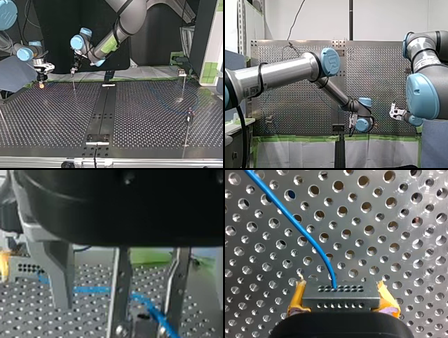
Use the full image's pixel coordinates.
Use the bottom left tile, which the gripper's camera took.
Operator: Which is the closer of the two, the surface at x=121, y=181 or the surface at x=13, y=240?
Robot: The surface at x=121, y=181
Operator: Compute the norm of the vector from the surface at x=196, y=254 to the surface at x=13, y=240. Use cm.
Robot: About 38.5 centimeters
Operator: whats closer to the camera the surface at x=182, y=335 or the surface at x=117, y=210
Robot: The surface at x=117, y=210
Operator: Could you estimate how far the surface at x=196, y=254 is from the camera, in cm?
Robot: About 67.9 centimeters
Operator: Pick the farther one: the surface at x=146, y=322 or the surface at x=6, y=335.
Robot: The surface at x=6, y=335
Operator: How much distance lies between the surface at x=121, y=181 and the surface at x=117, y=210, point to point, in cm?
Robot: About 0.7 centimeters
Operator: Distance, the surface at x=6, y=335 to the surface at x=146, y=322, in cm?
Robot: About 24.7 centimeters
